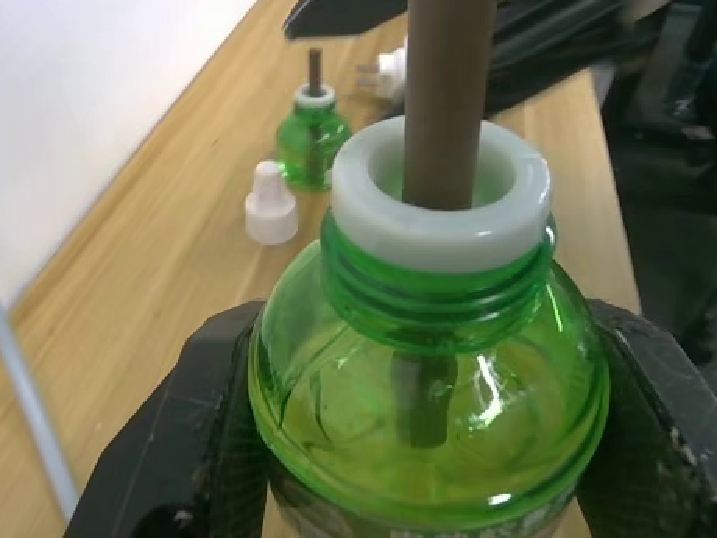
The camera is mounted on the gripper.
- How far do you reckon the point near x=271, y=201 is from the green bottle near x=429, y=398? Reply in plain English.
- Close to 235 mm.
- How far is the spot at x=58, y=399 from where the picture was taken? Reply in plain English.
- The camera is 236 mm from the spot at x=58, y=399.
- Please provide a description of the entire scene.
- A translucent green bottle with a white collar and a dark rod protruding from its neck is positioned between the black fingers of a gripper. Behind it, a similar green bottle, a white cap and a white object with metal prongs rest on a light wooden surface. A pale wall is visible on the left, and the area on the right is dark and blurred.
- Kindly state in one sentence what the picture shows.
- The picture shows a close view of a green bottle with a rod in its neck between black gripper fingers, with a second such bottle and a white cap on a wooden table behind it.
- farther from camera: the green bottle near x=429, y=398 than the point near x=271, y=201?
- no
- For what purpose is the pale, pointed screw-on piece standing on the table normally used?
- It is normally used to close the opening of a bottle.
